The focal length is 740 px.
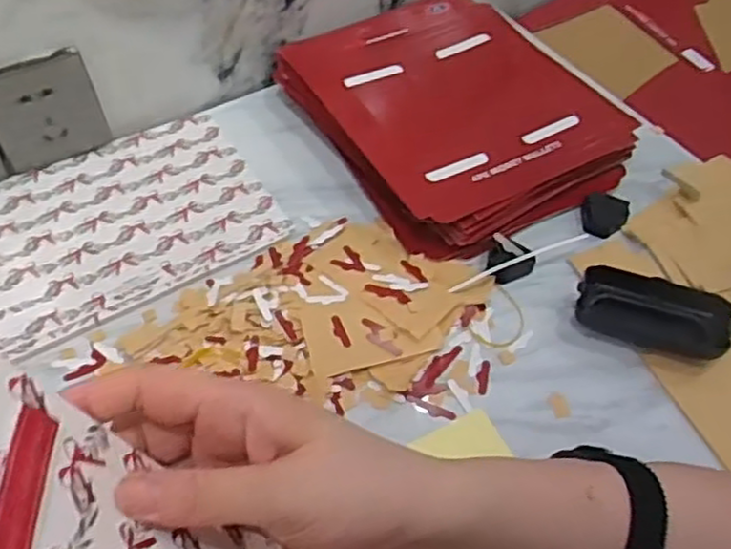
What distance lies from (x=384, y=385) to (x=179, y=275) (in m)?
0.18

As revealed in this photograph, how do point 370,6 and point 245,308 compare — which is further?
point 370,6

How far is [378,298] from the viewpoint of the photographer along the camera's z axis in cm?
54.8

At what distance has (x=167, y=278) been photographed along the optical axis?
570mm

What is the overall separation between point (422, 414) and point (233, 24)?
39.4cm

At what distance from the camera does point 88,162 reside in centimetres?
65.4

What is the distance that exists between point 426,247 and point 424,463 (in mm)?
312

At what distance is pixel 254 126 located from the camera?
69.1 cm

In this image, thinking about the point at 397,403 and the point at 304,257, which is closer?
the point at 397,403

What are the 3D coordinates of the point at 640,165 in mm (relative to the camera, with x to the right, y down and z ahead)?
(244, -97, 645)

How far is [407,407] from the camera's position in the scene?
50.4 cm

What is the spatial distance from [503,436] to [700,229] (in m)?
0.27

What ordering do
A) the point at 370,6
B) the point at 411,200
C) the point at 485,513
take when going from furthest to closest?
the point at 370,6
the point at 411,200
the point at 485,513

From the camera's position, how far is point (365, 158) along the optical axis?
622 mm

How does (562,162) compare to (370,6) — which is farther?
(370,6)

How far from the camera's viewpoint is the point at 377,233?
60.2cm

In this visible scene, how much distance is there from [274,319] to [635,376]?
259 millimetres

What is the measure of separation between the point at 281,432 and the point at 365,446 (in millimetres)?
33

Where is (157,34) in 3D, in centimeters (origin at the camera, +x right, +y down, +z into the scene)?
(-17.3, -20.0, 64.7)

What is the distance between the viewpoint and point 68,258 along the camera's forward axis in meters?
0.58

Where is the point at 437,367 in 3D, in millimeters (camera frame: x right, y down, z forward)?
(51, 66, 522)

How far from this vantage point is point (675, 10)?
0.85 meters

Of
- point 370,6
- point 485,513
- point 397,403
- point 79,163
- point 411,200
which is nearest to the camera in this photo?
point 485,513
